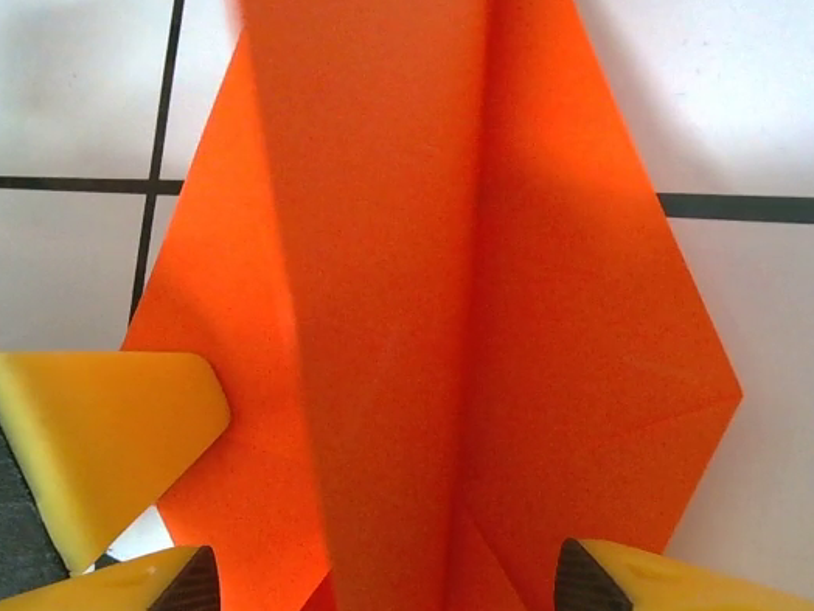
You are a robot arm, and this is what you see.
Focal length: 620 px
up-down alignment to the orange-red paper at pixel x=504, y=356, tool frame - up: 0.023 metres
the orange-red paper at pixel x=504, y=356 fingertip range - 0.042 metres
